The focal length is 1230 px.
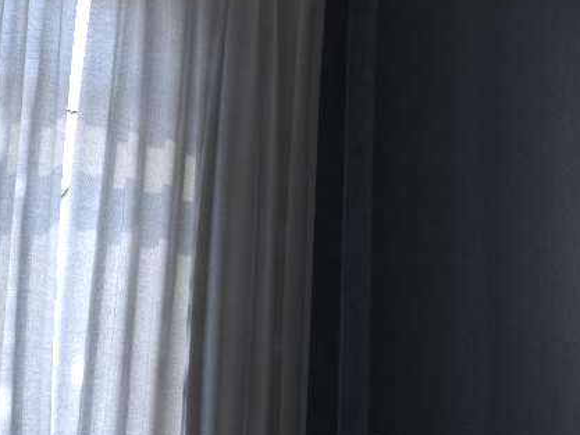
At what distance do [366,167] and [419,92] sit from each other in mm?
396

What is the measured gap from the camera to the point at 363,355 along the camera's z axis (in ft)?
15.0

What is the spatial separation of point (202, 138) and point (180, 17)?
45 centimetres

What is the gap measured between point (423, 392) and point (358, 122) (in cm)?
117

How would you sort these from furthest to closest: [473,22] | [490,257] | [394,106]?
[394,106] > [473,22] > [490,257]

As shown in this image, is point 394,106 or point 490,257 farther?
point 394,106

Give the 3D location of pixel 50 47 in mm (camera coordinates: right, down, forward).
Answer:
(-786, -560, 4078)

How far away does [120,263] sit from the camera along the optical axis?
13.5 ft

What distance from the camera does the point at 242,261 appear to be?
4299 mm

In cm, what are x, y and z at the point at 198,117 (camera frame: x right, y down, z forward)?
(-32, -36, 438)

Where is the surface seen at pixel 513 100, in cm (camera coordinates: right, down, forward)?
(74, -39, 403)

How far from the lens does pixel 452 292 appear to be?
164 inches

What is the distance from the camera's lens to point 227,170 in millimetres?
4397

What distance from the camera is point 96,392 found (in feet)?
12.9

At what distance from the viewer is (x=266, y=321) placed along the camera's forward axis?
14.1 ft

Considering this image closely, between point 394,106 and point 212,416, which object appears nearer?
point 212,416

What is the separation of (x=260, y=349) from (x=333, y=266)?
1.99 feet

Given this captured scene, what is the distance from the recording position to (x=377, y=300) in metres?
4.54

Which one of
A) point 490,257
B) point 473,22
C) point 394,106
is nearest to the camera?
point 490,257

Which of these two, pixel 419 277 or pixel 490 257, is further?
pixel 419 277

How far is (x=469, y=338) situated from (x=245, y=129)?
1.10 meters

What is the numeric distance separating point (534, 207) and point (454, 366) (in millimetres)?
612

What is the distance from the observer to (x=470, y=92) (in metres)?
4.24
